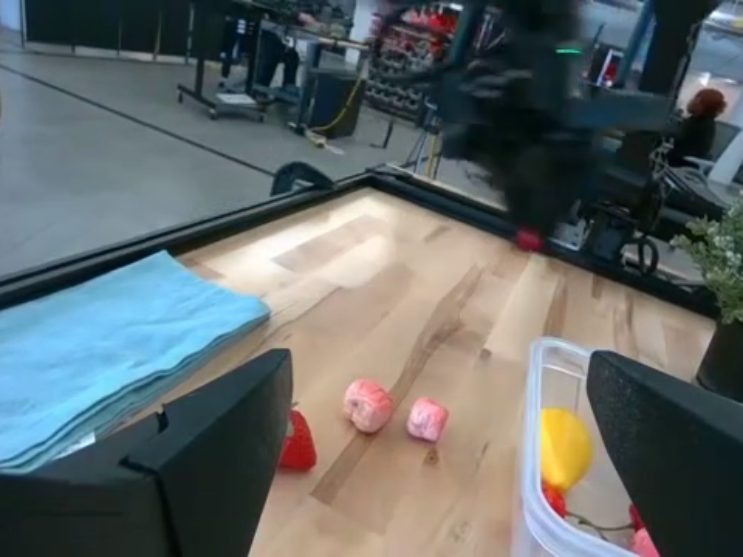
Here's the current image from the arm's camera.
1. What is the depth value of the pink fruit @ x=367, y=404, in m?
~0.314 meters
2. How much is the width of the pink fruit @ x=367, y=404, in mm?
~32 millimeters
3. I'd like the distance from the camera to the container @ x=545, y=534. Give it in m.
~0.218 meters
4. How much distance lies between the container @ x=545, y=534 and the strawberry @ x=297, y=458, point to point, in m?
~0.135 meters
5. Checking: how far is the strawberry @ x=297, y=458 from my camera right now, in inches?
~10.9 inches
